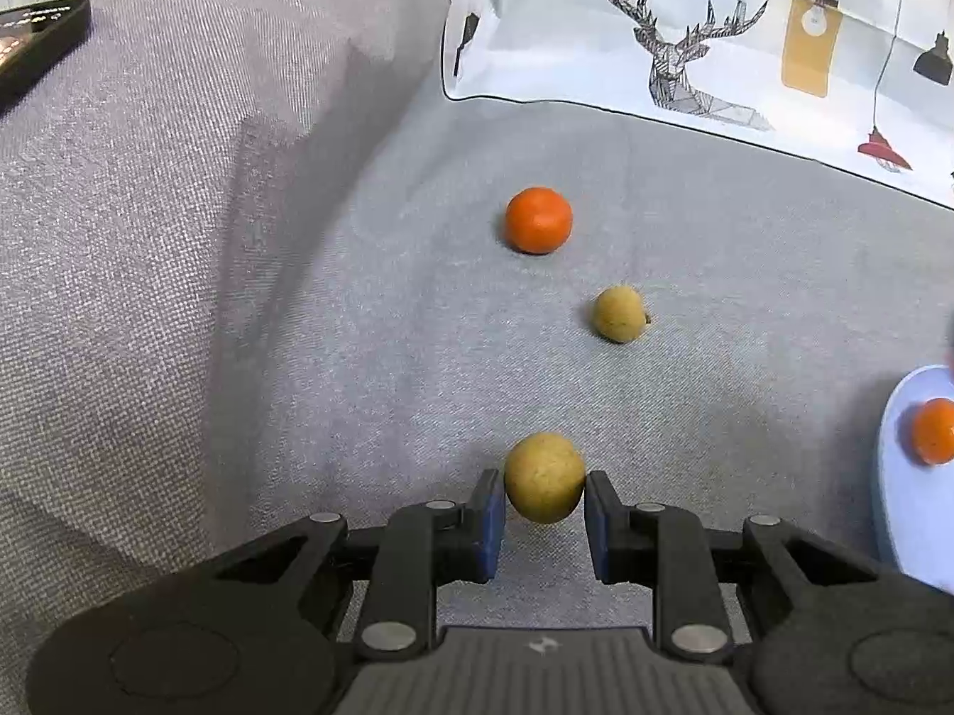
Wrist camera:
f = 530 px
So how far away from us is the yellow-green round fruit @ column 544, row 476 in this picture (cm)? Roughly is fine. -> Depth: 14 centimetres.
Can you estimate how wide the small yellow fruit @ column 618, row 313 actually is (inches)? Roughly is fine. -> 1 inch, roughly.
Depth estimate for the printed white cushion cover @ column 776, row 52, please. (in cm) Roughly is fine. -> 46 centimetres, roughly.
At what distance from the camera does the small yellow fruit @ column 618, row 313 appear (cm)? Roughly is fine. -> The camera is 25 centimetres from the small yellow fruit @ column 618, row 313.
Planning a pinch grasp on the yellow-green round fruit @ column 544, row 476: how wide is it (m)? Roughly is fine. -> About 0.02 metres across.
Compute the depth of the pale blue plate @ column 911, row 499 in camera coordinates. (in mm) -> 224 millimetres or so.
